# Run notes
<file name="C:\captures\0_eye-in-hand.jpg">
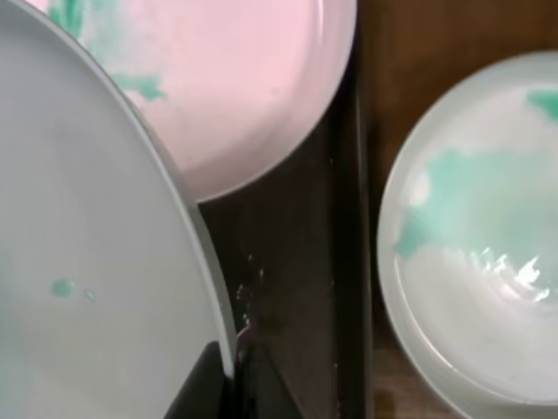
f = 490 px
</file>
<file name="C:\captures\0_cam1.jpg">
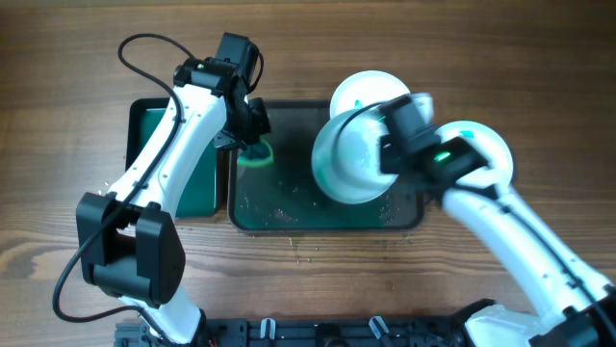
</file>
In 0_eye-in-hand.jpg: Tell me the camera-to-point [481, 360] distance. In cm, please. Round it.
24
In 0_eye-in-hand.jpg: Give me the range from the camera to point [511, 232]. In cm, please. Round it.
25
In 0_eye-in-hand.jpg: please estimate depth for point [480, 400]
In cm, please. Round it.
24
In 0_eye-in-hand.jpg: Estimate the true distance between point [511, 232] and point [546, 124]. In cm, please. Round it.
6
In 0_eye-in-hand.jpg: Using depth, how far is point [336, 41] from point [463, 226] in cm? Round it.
11
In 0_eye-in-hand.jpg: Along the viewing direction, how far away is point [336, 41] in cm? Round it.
23
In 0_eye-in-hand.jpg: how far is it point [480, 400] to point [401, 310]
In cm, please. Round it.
5
